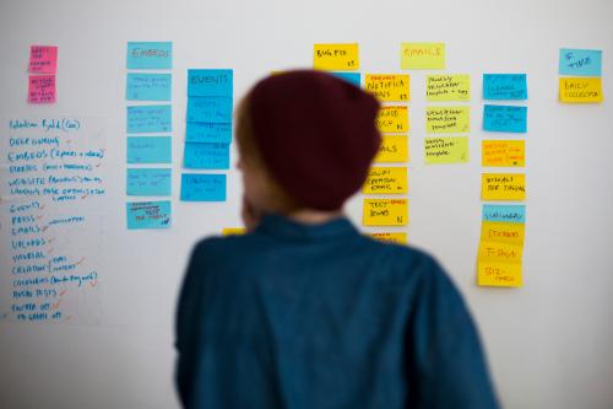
Please determine whether the maroon hat is closer to the camera than the small yellow tag note at column 389, row 86. Write 1 for yes and 0 for no. 1
Please report the distance between the lens and the teal sticky note at column 207, row 133. In metres, please. 1.7 m.
In this picture, how far from the camera is the sticky note with handwriting at column 148, row 215? In metres, please. The sticky note with handwriting at column 148, row 215 sits about 1.7 m away.
How far back from the lens is the blue sticky note at column 202, row 187? In metres, please. It's roughly 1.7 m from the lens.
